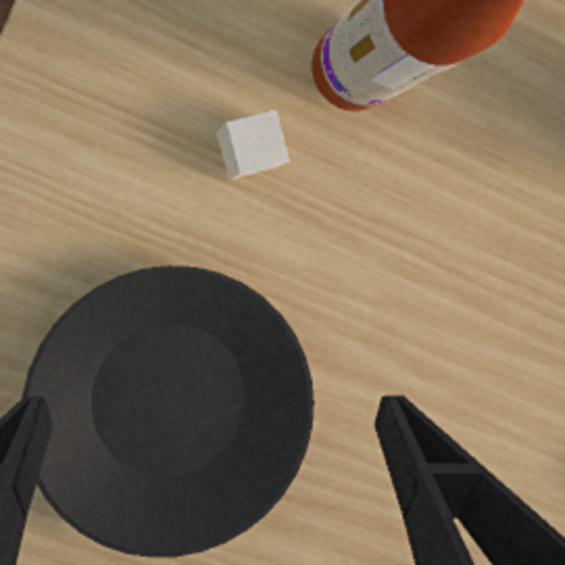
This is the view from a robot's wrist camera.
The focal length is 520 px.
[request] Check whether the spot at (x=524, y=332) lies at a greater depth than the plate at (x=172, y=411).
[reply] Yep.
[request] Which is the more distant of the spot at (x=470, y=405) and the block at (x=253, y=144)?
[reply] spot at (x=470, y=405)
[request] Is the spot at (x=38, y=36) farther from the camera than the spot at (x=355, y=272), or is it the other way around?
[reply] spot at (x=355, y=272)
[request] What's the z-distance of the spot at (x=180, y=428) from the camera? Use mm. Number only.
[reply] 292
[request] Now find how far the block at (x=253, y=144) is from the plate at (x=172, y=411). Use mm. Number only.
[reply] 154
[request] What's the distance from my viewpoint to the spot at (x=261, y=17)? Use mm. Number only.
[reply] 289
